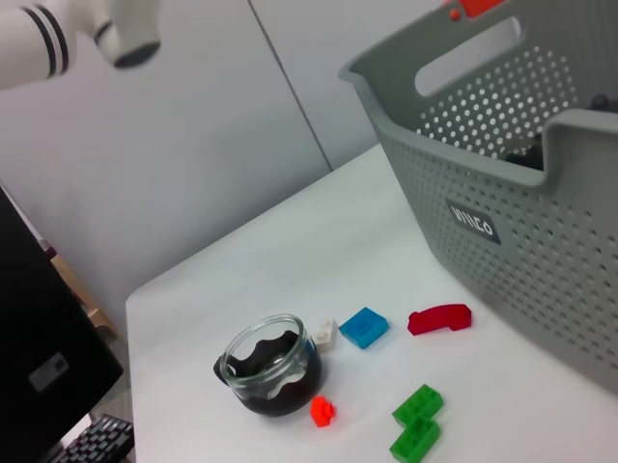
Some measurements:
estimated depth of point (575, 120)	22.5 cm
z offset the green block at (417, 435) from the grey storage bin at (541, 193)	9.8 cm
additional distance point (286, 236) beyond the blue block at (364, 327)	25.3 cm
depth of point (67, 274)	82.6 cm
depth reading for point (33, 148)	75.8 cm
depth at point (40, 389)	78.3 cm
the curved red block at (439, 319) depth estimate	46.4 cm
